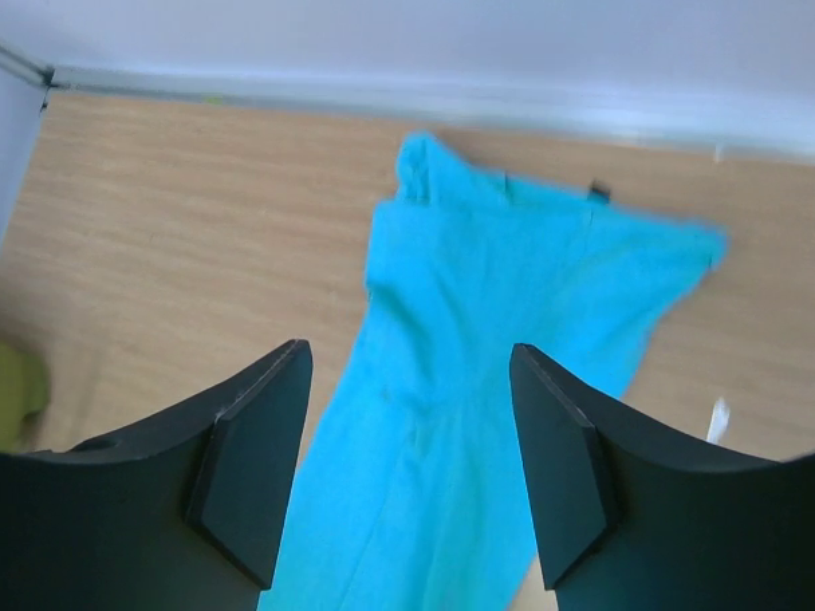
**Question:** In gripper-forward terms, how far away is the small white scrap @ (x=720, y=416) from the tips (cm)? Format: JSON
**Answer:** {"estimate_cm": 7.4}

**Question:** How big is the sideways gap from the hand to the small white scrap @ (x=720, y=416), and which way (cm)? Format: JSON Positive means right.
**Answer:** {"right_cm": 20.1}

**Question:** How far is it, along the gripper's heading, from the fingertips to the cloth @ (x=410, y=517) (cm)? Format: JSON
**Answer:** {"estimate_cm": 4.1}

